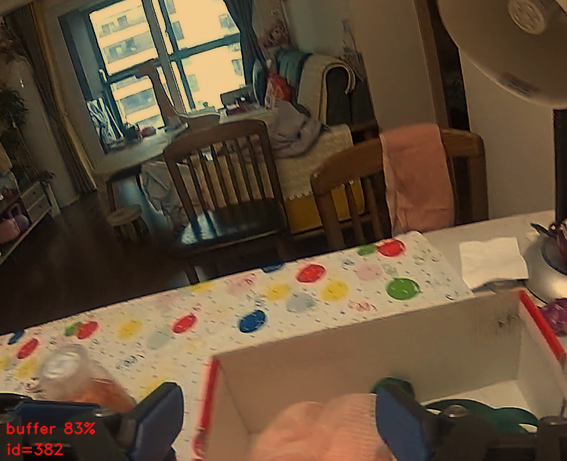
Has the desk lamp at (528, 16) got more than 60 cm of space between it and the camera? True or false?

false

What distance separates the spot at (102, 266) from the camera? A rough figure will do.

285 cm

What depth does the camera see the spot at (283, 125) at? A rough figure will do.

197 cm

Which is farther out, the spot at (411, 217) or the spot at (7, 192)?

the spot at (7, 192)

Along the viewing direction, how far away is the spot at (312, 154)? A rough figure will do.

192 cm

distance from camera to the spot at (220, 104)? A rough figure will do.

466 cm

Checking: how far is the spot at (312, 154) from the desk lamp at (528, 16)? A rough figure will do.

163 cm

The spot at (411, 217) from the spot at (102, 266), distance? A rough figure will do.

232 cm

